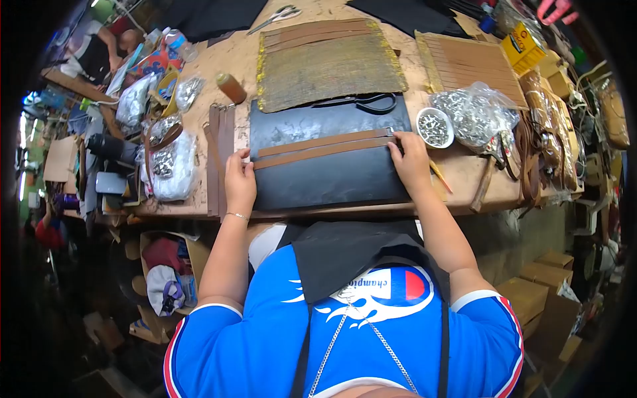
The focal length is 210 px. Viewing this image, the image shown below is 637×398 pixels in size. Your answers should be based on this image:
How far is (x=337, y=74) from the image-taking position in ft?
1.48

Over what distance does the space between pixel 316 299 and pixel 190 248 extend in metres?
0.61

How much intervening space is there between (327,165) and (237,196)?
0.681 ft

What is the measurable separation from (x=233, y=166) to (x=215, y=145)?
172 mm

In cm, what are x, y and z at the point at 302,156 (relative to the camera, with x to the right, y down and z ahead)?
(-5.0, -9.2, 46.3)

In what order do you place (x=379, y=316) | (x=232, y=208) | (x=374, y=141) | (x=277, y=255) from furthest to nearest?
(x=374, y=141)
(x=232, y=208)
(x=277, y=255)
(x=379, y=316)

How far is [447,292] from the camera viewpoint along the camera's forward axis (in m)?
0.21

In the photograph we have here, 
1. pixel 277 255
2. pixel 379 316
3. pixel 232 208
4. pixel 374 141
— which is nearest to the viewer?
pixel 379 316

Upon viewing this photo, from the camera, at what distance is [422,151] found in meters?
0.39

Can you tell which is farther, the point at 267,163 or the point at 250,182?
the point at 267,163

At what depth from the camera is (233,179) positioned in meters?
0.39

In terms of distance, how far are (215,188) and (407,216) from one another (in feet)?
1.66

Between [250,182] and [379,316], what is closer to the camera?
[379,316]

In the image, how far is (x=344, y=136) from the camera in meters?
0.46

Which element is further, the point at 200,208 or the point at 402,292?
the point at 200,208

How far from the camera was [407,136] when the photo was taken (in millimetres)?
391

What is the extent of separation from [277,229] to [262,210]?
0.07m

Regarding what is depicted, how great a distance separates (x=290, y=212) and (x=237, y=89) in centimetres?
36.0

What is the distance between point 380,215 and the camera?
18.80 inches

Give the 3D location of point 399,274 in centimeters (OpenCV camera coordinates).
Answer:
(9.7, 10.1, 23.6)

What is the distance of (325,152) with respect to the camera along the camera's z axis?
45.9 cm

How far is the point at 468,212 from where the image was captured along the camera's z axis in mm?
453

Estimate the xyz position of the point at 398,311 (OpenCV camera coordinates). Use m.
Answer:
(0.085, 0.132, 0.197)
